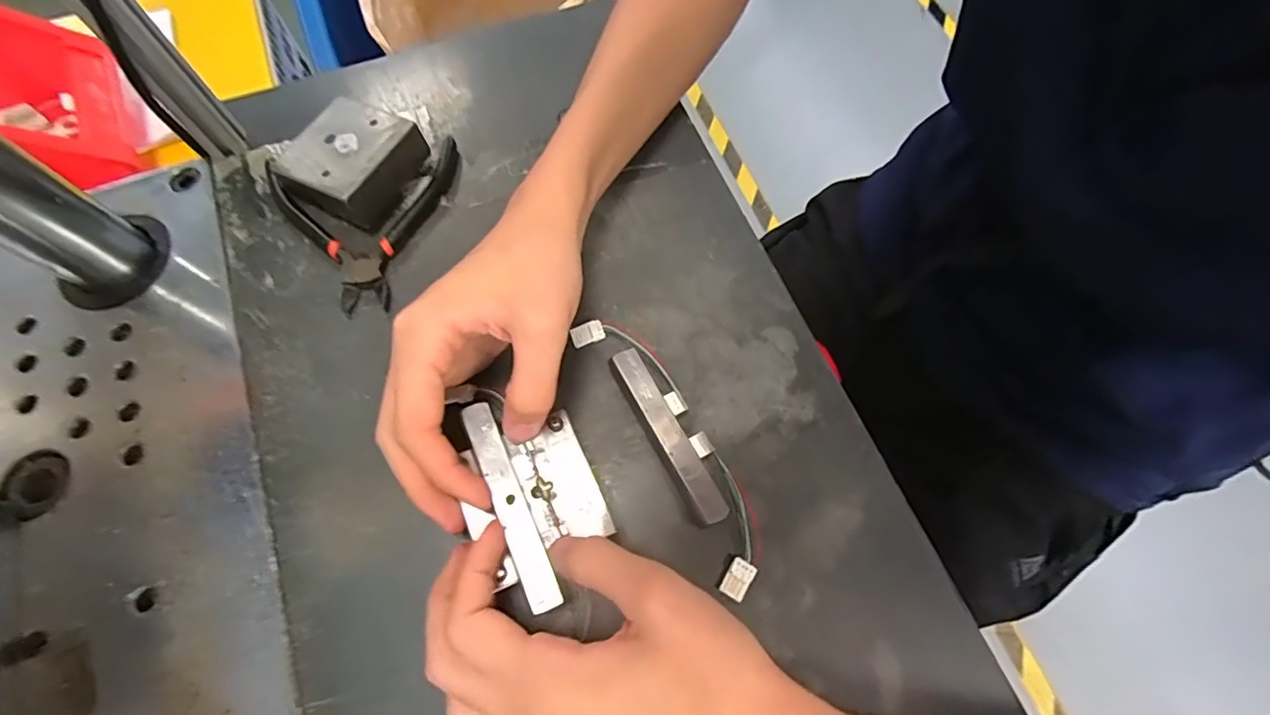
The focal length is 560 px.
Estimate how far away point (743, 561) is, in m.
0.273
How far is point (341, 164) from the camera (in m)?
0.321
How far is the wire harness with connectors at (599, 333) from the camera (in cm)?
30.6
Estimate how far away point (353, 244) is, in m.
0.321
